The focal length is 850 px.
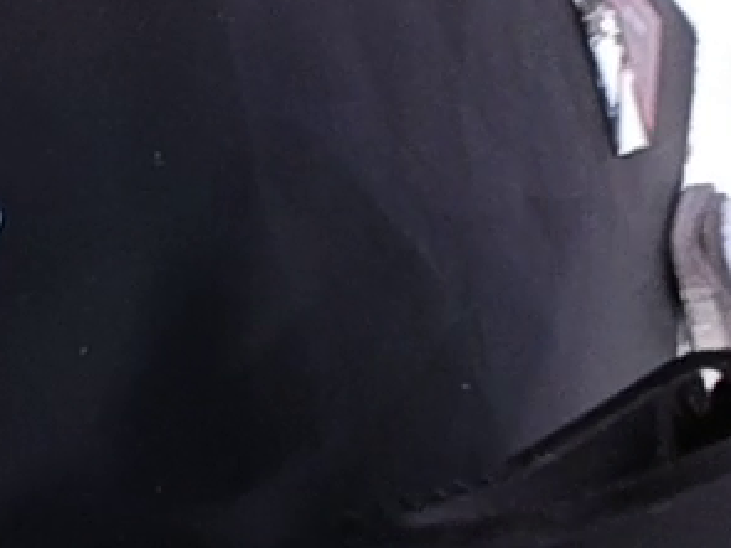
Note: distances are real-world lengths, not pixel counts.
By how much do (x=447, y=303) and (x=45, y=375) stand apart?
8.6 centimetres

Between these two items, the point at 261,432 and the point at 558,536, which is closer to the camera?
the point at 558,536

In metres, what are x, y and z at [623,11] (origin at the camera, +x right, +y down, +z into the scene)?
(0.086, -0.088, 0.264)

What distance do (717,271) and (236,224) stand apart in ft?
0.727

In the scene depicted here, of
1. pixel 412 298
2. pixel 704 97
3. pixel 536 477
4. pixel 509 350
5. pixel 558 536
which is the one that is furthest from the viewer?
pixel 704 97

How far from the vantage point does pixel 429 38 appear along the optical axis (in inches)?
6.36

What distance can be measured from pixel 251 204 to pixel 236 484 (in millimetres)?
37

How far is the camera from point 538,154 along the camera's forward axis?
0.199 metres

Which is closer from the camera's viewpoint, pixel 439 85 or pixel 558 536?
pixel 558 536

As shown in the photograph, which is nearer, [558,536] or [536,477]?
[558,536]

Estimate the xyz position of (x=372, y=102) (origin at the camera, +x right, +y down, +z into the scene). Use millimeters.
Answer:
(1, -29, 141)

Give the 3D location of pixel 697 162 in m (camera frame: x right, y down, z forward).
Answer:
(0.148, -0.052, 0.358)

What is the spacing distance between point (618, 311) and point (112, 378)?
0.180m

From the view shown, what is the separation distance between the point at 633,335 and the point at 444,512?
16.9 cm

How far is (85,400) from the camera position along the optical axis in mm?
87

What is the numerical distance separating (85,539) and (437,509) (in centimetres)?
4.1

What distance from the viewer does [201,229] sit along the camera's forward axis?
10.5cm

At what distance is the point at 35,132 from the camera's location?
86 mm

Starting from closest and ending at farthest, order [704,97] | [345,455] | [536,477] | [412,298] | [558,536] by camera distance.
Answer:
[558,536] < [536,477] < [345,455] < [412,298] < [704,97]

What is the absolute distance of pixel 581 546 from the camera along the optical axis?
76 mm

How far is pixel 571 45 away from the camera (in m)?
0.232

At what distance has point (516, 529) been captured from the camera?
0.264 feet

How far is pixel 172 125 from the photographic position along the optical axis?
4.05 inches
